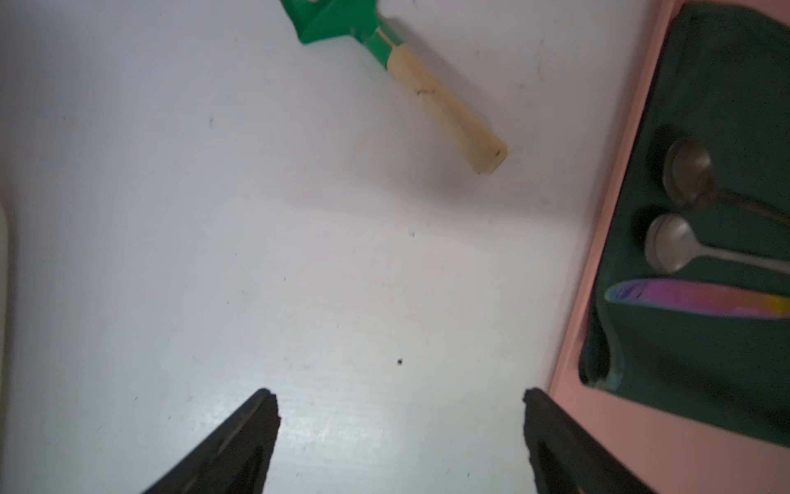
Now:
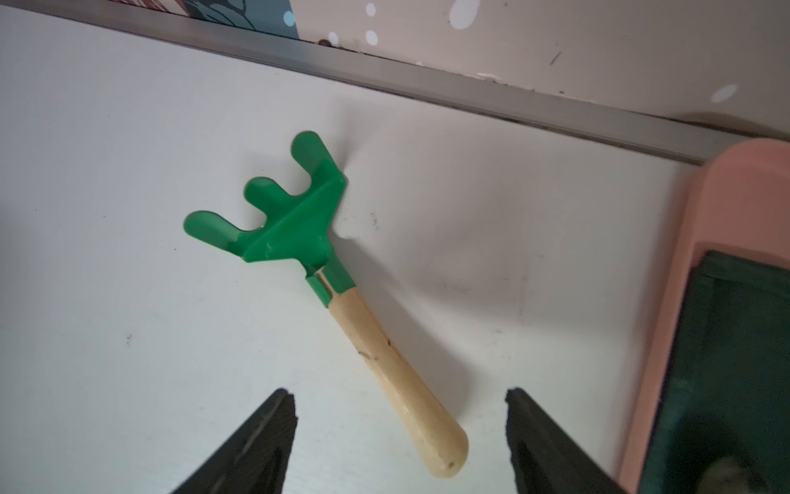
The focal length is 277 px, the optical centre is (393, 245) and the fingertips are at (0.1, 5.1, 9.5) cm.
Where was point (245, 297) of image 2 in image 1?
[311, 77]
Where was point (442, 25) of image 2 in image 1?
out of view
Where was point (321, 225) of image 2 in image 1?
[369, 1]
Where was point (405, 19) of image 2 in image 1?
out of view
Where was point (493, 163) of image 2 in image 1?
out of view
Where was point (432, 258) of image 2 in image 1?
[465, 30]
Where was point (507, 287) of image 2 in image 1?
[527, 50]
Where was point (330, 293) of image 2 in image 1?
[389, 46]
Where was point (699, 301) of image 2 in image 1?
[677, 36]
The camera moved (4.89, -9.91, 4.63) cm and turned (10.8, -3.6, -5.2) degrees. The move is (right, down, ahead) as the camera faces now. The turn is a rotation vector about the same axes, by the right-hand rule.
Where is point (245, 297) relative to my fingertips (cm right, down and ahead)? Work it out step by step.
Match in image 1: (311, 77)
Lens distortion: small, but non-square pixels can throw off triangulation
Depth ~ 15.8 cm
Right of the camera ~ -8.5 cm
Down from the camera ~ 2.8 cm
From the fingertips = (right, down, depth) - fingertips = (-8.5, 2.8, 15.8) - (0.1, 5.1, 9.5) = (-8.6, -2.3, 6.3) cm
Between the fingers? no
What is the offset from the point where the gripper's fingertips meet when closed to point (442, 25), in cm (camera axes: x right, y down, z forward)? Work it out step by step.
Match in image 1: out of view, so can't triangulate
Depth ~ 17.4 cm
Right of the camera ~ 3.1 cm
Down from the camera ~ -12.9 cm
From the fingertips = (right, down, depth) - fingertips = (3.1, -12.9, 17.4) - (0.1, 5.1, 9.5) = (3.0, -18.0, 7.9) cm
Between the fingers? no
